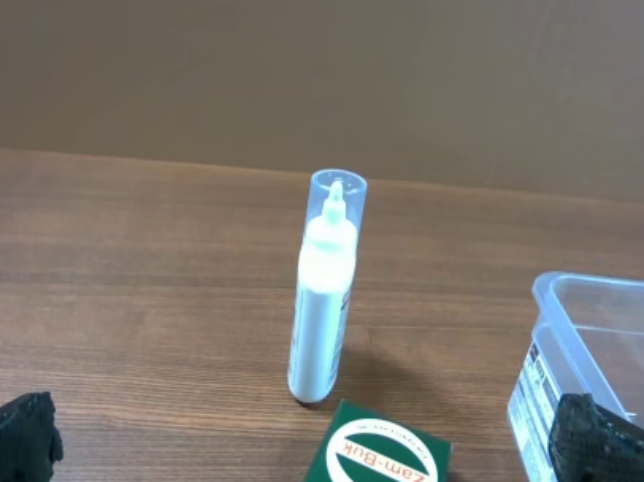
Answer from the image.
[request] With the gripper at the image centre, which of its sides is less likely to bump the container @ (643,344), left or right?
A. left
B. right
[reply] A
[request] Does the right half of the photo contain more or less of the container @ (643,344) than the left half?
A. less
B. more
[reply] B
